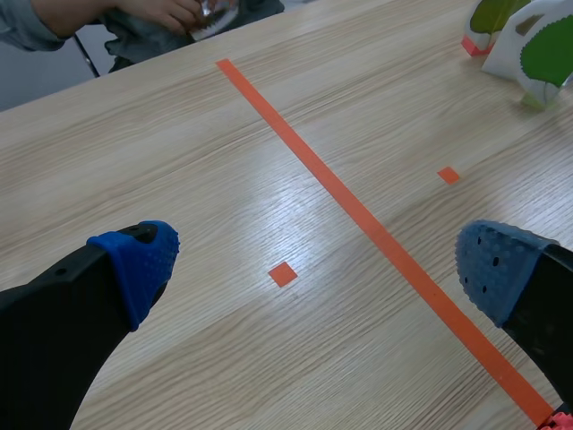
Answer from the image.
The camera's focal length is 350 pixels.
Prompt: What's the camera depth reading for the surface at <36, 294> in centimeters?
Response: 6.3 centimeters.

Prompt: Need depth of the surface at <233, 55> from the camera. [centimeters]
Response: 49.2 centimeters.

Prompt: How far away does the surface at <363, 49> sit from the point where this was shot in centimeters?
Response: 49.2 centimeters.

